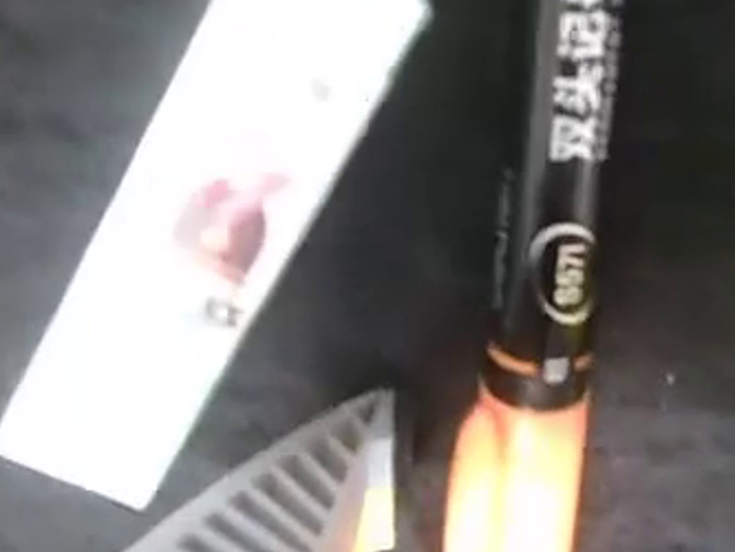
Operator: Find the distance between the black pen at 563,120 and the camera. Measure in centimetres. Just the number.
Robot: 11
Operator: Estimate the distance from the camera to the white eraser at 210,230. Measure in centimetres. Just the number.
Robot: 12
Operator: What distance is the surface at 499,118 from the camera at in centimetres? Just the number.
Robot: 12
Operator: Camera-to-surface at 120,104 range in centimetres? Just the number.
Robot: 12
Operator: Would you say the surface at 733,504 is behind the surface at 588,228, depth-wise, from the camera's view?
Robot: Yes
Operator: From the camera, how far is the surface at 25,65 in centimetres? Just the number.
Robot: 12
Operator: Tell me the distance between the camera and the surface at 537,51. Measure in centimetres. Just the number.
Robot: 11
